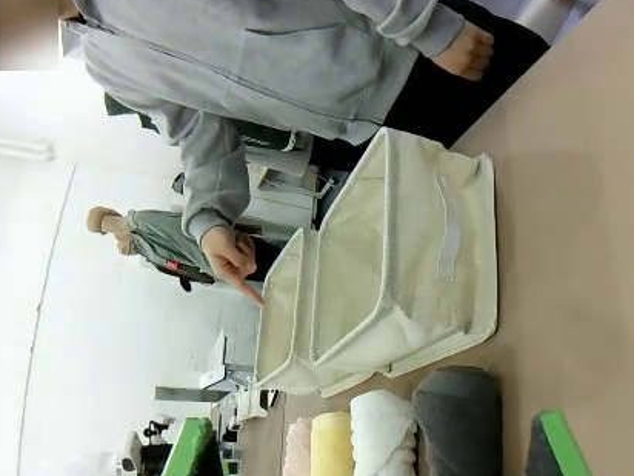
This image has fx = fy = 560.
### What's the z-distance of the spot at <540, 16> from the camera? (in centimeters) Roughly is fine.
Depth: 187 centimeters.

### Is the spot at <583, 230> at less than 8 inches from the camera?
no

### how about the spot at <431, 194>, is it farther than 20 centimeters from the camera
yes

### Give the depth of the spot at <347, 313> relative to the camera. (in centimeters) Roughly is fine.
Looks like 78 centimeters.

